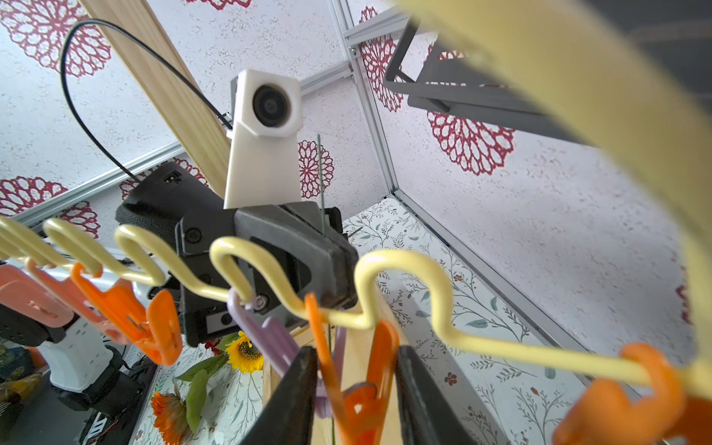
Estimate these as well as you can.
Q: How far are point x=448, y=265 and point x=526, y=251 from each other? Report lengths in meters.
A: I'd say 0.153 meters.
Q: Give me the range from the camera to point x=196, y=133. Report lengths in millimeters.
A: 285 millimeters or so.
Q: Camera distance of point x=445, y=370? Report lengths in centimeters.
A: I'd estimate 39.0 centimeters.
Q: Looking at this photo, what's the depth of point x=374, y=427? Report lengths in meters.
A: Estimated at 0.091 meters.
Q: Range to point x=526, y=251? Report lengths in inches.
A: 15.9 inches or so.
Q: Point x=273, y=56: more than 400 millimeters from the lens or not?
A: Yes.
